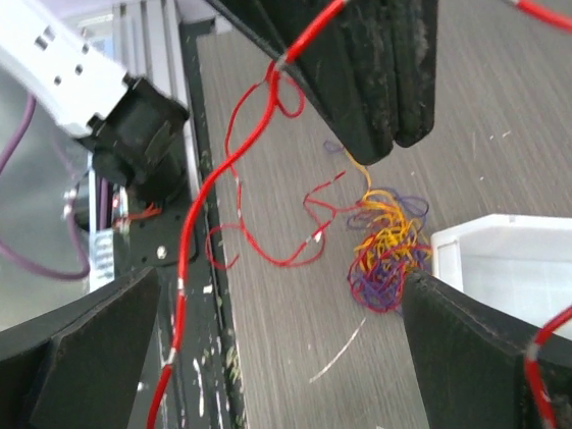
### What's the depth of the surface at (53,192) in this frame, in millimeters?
516

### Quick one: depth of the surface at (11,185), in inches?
20.8

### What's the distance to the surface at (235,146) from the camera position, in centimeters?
52.2

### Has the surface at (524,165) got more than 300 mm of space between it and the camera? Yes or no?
yes

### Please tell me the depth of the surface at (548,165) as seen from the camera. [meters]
0.477

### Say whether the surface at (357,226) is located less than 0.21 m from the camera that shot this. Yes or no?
no

